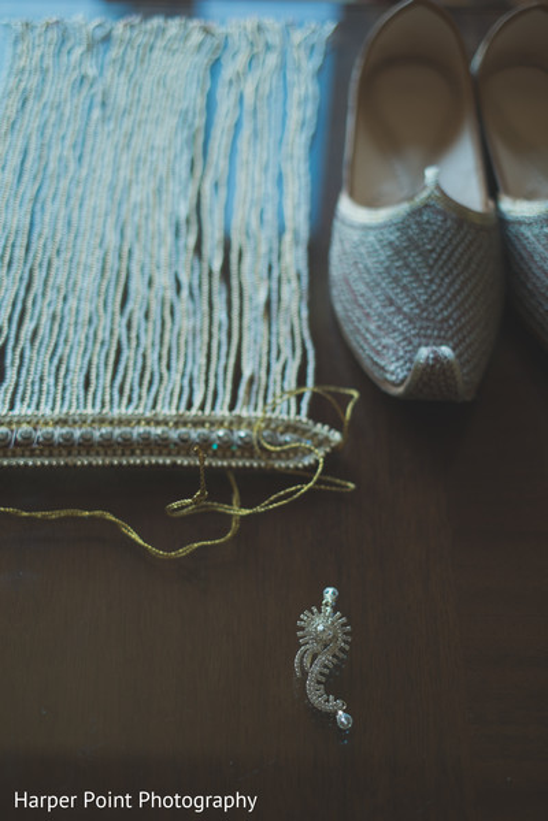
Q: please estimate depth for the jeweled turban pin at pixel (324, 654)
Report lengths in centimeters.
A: 55 centimeters.
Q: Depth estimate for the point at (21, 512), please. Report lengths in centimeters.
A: 59 centimeters.
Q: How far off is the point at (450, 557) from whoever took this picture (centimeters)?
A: 58 centimeters.
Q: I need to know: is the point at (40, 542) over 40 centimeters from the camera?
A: Yep.
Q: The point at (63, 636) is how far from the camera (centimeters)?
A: 56 centimeters.
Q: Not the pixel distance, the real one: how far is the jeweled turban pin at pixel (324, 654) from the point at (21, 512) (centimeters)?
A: 19 centimeters.
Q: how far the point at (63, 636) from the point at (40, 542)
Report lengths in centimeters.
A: 6 centimeters.
